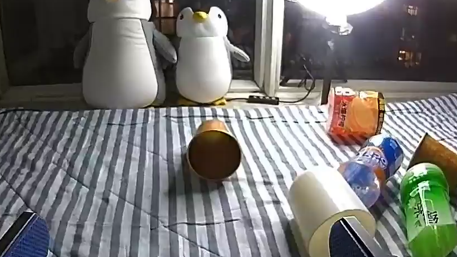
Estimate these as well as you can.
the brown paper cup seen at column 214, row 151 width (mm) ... 74
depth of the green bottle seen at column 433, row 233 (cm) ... 27.5
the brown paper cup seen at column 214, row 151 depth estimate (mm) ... 468
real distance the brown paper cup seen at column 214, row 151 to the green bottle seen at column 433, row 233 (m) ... 0.302
